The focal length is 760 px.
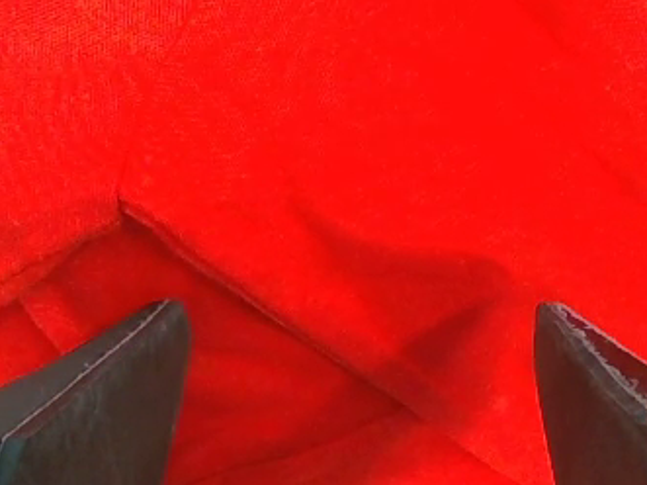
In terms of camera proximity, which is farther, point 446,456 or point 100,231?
point 446,456

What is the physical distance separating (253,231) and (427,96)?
1.71 inches

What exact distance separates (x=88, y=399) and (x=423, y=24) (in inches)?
3.63

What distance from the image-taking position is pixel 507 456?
0.179 m

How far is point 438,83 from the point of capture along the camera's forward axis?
0.494 ft

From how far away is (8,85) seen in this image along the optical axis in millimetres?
134

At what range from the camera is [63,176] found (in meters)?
0.139

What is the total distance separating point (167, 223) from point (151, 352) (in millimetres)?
25

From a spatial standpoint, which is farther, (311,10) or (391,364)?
(391,364)

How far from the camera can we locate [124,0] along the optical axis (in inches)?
5.41

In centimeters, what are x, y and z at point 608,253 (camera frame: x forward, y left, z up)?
(15.8, -6.1, -0.2)

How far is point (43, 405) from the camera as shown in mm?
98

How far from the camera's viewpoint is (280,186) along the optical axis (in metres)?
0.147

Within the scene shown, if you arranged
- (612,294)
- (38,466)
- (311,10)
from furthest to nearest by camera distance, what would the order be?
(612,294)
(311,10)
(38,466)

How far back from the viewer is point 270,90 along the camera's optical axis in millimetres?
143

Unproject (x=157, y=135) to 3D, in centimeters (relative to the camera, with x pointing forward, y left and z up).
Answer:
(14.1, 3.0, 2.0)

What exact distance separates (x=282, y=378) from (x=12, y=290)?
54 mm

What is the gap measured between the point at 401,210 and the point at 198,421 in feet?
0.192

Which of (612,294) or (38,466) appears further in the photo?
(612,294)

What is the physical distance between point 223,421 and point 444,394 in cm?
4.8

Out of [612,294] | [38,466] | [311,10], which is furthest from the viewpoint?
[612,294]

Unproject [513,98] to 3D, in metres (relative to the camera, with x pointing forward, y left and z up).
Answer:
(0.152, -0.039, 0.029)

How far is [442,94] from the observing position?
151 millimetres
